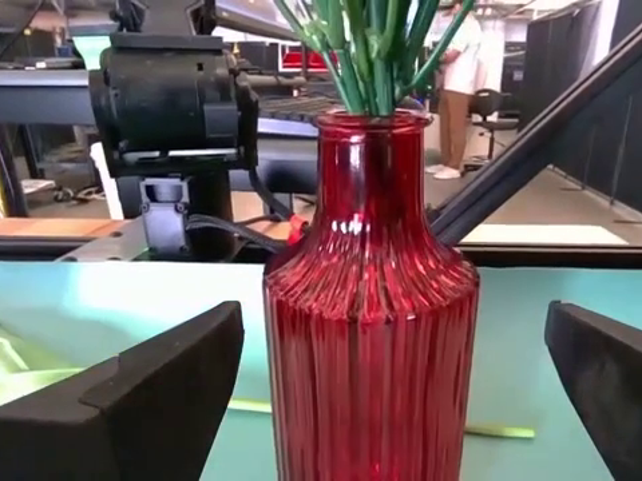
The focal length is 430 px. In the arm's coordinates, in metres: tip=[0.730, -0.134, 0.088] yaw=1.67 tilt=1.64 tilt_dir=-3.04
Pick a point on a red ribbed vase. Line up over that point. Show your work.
Red ribbed vase: at (369, 349)
Going straight down, the gripper lands at: (399, 319)
Offset right in the image ≈ -0.007 m
Offset up in the image ≈ -0.012 m
Image right, in the arm's axes = (cos(yaw), sin(yaw)) = (cos(1.67), sin(1.67)) = (-0.099, 0.995)
Image up, in the arm's axes = (-sin(yaw), cos(yaw)) = (-0.995, -0.099)
Move = offset right × image right + offset up × image up = -0.007 × (-0.099, 0.995) + (-0.012) × (-0.995, -0.099) = (0.013, -0.006) m
Target = tip + move = (0.730, -0.134) + (0.013, -0.006) = (0.743, -0.140) m
Distance to move = √(0.013² + (-0.006)²) = 0.014 m
Lined up before moving (within 0.02 m)? 0.014 < 0.02, so yes
